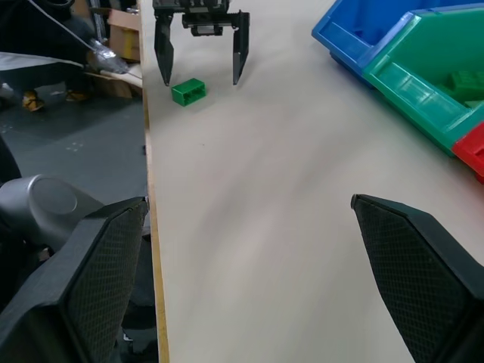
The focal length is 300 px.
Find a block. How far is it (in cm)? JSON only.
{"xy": [189, 91], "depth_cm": 29.8}
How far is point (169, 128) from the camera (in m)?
0.276
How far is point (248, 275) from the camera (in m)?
0.176
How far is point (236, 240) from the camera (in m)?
0.194
